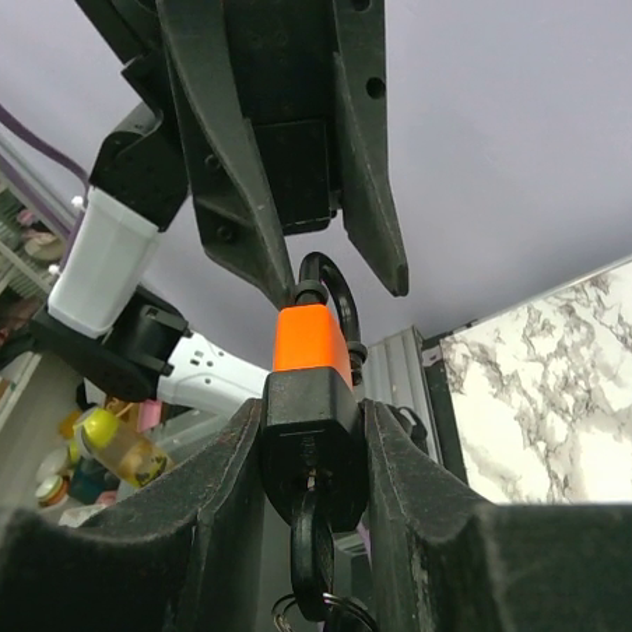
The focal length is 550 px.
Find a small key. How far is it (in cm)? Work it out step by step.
Location: (309, 532)
Edge pixels: (312, 488), (312, 621)
Span in the image = 621 − 488 = 133 px
Real span ≈ 2.5 cm
Distance from the camera = focal length × real span / span in the image = 550 × 2.5 / 133 = 10.3 cm
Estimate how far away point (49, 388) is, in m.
2.597
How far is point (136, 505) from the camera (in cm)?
7.8
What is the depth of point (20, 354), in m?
2.396
